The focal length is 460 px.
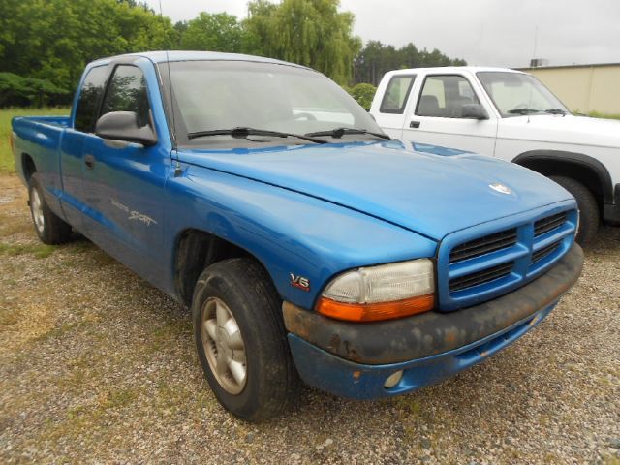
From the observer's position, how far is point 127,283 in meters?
3.87

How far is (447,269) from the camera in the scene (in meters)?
1.70

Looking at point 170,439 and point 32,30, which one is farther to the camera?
point 32,30

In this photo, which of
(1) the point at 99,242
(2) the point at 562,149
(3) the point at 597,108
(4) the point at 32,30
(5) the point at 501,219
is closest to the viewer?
(5) the point at 501,219

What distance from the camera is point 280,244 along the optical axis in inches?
69.2

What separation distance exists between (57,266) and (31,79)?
39696 mm

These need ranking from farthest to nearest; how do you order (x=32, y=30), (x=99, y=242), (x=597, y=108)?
(x=32, y=30) → (x=597, y=108) → (x=99, y=242)

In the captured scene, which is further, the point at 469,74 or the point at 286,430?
the point at 469,74

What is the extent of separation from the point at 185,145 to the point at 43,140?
252 centimetres

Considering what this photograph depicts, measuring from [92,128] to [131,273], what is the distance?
4.28 ft

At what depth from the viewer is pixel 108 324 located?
3195 mm

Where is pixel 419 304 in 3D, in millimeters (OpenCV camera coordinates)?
(407, 267, 1698)

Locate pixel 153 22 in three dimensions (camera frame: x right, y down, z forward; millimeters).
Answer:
(-19404, -26012, 56844)

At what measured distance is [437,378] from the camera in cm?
181

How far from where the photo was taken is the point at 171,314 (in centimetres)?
334

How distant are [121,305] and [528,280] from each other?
2.81 metres

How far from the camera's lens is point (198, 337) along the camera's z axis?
2.39m

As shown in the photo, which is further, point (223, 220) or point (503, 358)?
point (503, 358)

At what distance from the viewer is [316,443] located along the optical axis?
2.10 meters

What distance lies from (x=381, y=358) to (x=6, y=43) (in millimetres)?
48387

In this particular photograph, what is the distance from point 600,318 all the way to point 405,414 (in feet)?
6.55

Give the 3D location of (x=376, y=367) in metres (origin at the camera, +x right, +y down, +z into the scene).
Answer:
(0.24, 0.48, 1.63)

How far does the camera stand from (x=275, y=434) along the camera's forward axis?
2.15 meters
